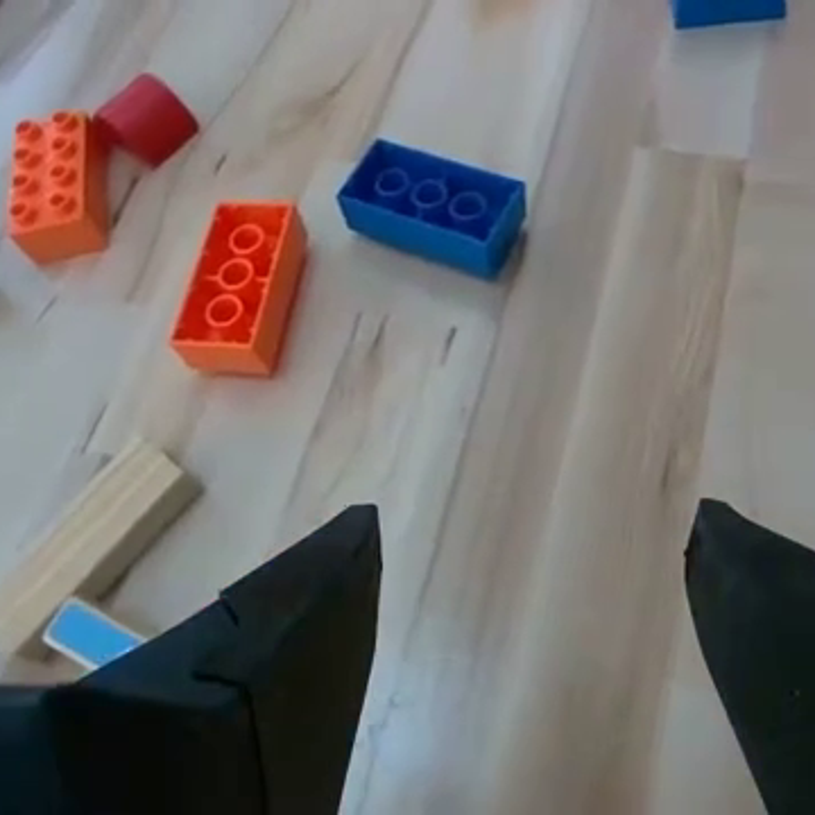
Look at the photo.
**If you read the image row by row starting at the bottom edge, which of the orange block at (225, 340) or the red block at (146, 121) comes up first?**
the orange block

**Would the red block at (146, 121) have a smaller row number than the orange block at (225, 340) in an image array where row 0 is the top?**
yes

